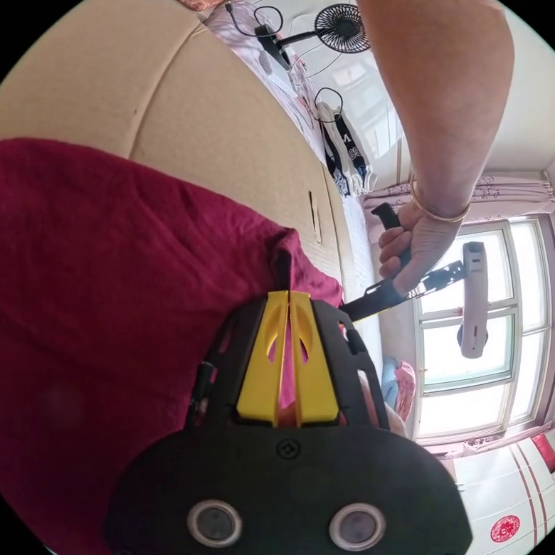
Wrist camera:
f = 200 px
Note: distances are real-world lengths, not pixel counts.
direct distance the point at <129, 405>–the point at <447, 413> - 465.7 centimetres.
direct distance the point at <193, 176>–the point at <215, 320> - 15.4 centimetres.
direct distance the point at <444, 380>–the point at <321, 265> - 385.2 centimetres.
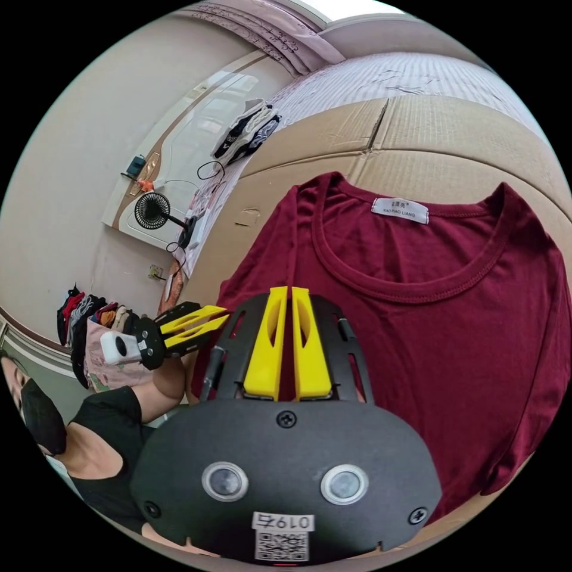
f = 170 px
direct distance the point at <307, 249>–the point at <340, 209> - 10.2 centimetres.
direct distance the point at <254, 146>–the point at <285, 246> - 96.6 centimetres.
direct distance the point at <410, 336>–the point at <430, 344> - 2.7 centimetres.
